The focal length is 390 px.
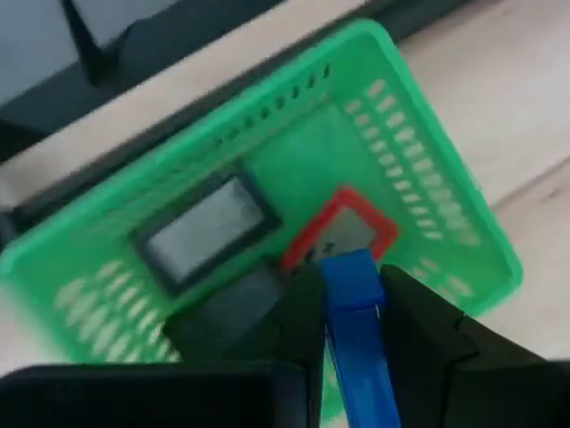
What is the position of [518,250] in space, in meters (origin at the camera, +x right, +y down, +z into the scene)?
(0.122, 0.019, 0.189)

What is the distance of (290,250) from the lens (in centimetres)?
18.3

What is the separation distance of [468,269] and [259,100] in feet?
0.342

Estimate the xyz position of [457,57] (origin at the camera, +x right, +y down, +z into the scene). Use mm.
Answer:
(88, -80, 189)

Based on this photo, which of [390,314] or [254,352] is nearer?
[254,352]

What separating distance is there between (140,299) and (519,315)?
0.616 feet

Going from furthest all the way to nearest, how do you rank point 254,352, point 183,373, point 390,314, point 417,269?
1. point 417,269
2. point 390,314
3. point 254,352
4. point 183,373

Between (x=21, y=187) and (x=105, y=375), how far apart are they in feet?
0.639

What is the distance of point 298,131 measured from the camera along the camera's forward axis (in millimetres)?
188

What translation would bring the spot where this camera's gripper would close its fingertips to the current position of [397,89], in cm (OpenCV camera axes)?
(2.1, -6.6, 3.0)

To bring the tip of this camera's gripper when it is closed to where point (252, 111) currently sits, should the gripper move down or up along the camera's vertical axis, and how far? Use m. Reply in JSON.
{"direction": "up", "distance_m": 0.057}

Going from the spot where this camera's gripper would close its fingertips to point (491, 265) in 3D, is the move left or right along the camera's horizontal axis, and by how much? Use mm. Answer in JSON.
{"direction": "right", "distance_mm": 59}

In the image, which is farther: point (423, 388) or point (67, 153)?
point (67, 153)

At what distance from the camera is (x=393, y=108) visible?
14.8cm

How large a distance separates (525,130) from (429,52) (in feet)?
0.210

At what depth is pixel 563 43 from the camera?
0.187m

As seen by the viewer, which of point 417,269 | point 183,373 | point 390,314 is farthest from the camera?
point 417,269

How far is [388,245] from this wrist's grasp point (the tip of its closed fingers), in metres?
0.080

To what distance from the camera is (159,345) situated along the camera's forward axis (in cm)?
17.3

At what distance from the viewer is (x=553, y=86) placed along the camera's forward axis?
187 mm

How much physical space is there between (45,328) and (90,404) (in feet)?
0.368

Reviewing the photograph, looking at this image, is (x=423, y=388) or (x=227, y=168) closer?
(x=423, y=388)

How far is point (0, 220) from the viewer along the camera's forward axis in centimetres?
16.9

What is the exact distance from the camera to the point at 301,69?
0.440ft

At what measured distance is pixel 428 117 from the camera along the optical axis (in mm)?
132

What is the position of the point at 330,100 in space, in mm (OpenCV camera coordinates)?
(22, -54, 183)

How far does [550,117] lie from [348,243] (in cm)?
12.6
